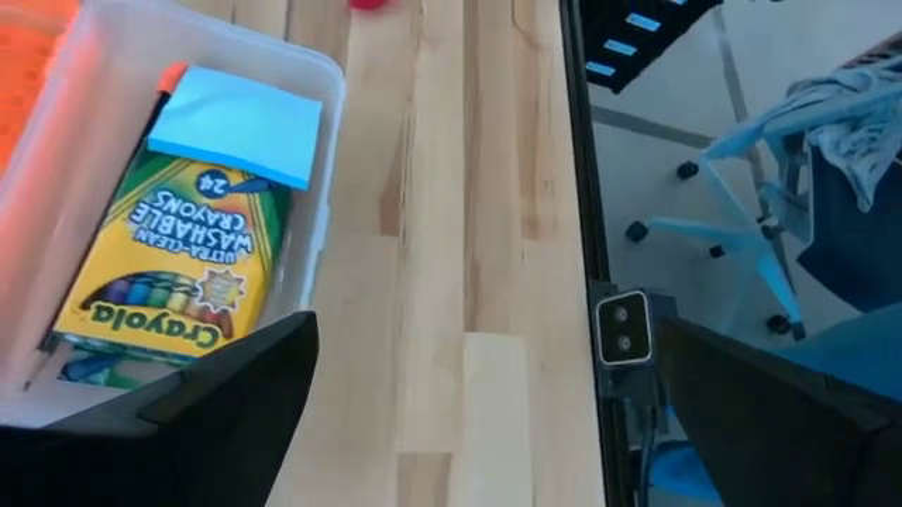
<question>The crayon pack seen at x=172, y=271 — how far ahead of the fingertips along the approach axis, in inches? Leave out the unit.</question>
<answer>3.8</answer>
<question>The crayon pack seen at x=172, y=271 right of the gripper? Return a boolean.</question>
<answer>False</answer>
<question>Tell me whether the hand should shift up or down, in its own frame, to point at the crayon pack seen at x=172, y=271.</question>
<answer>down</answer>
